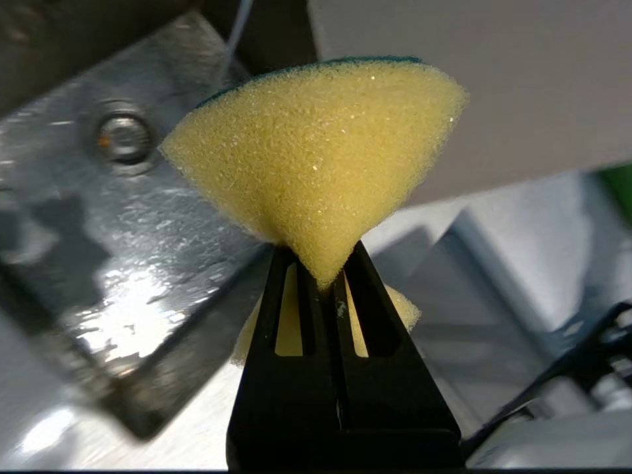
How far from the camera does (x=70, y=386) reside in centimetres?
36.7

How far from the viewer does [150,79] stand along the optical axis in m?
0.643

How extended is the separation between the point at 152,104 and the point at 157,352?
0.372m

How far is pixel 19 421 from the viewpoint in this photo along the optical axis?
0.349 meters

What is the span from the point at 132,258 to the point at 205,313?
13.2 cm

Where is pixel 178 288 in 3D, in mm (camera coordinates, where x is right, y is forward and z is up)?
(-203, 617, -76)

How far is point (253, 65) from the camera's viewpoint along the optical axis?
70.9 cm

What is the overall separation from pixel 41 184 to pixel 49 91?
128 millimetres

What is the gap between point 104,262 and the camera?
57.5 cm

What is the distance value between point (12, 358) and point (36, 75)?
1.174 ft

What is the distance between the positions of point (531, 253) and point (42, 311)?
2.316 ft

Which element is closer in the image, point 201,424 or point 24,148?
point 201,424

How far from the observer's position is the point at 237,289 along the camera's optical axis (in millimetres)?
650

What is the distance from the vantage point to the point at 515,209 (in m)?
0.680

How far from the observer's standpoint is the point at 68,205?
0.563m

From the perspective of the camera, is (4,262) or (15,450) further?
(4,262)

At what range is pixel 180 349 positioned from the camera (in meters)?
0.596

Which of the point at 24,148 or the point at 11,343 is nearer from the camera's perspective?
the point at 11,343

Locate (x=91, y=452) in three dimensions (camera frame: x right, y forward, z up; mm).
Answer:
(-202, 367, -195)

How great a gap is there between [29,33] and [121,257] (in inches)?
11.50

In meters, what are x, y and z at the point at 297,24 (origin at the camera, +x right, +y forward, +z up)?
(-0.026, 0.615, 0.305)
